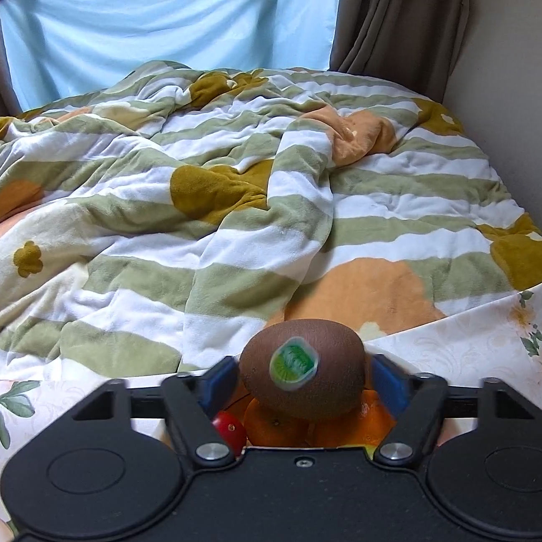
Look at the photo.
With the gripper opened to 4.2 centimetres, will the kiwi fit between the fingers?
no
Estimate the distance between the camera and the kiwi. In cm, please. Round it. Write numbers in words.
thirteen centimetres
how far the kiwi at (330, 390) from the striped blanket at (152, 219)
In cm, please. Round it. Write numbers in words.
forty-four centimetres
